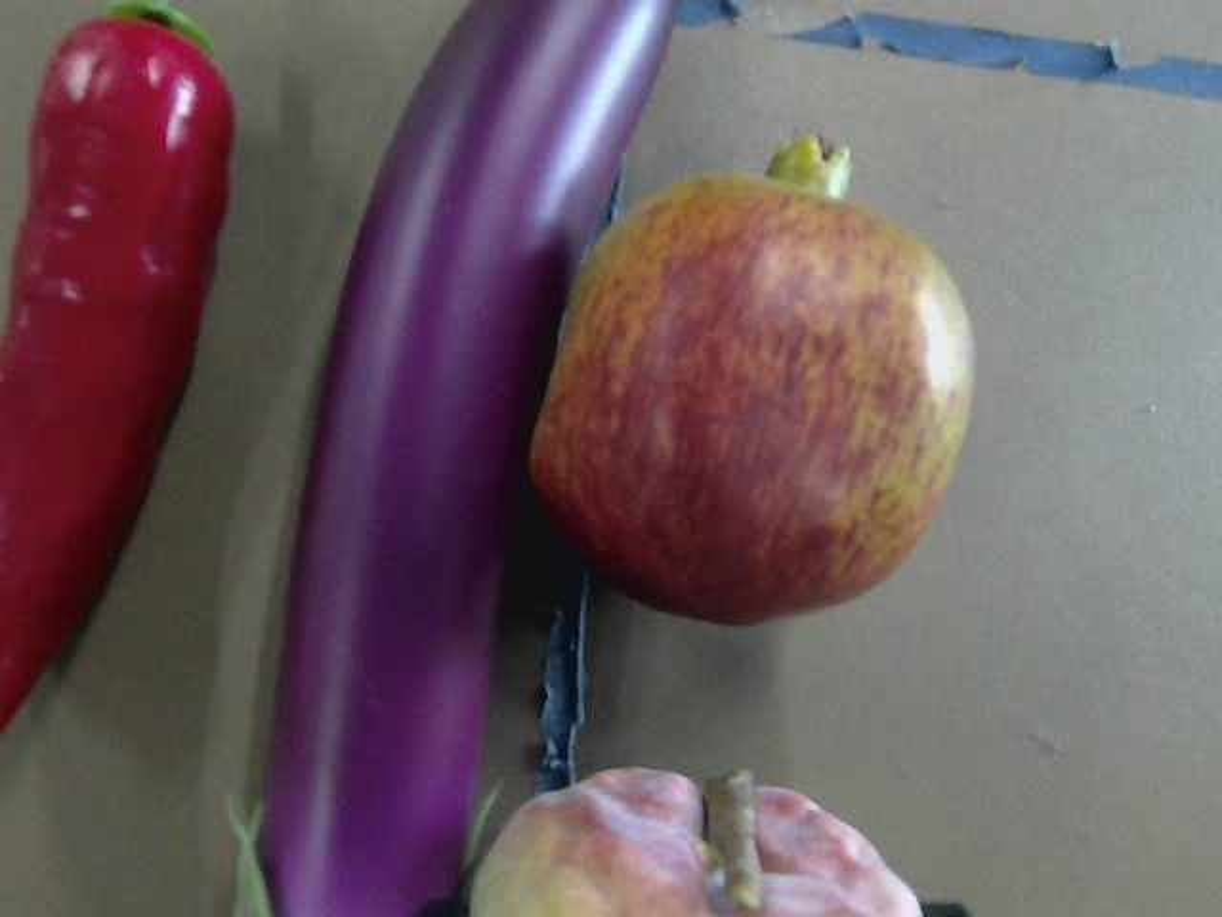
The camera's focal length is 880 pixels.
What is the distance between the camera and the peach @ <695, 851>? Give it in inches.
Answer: Estimated at 5.0 in.
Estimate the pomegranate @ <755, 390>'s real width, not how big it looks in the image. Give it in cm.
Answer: Just about 7.3 cm.
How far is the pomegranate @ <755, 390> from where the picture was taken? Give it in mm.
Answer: About 123 mm.
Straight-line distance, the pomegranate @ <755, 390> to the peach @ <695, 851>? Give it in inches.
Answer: Looks like 2.6 in.
